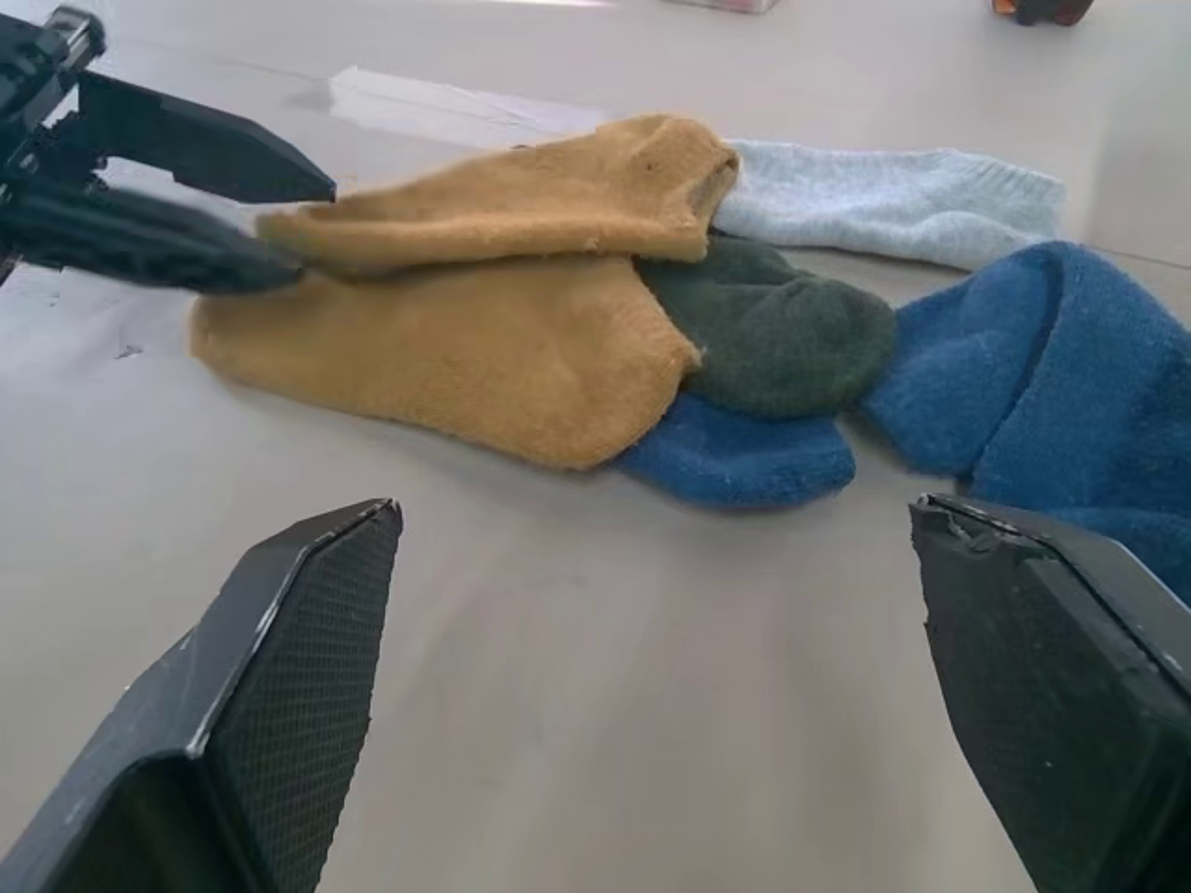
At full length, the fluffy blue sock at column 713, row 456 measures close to 0.057 m.
